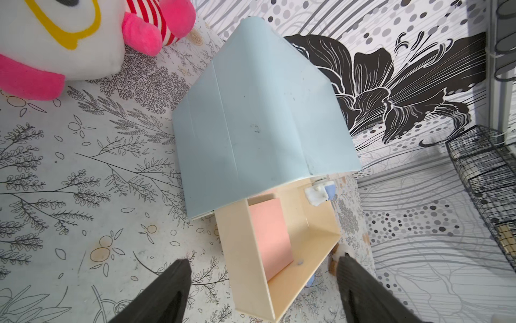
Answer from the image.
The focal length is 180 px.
[request] In standard image coordinates, is the x value of the plush toy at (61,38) less than half the image width?
[reply] yes
[request] Where, left or right, would the plush toy be in a top-bottom flipped copy of the picture?
[reply] left
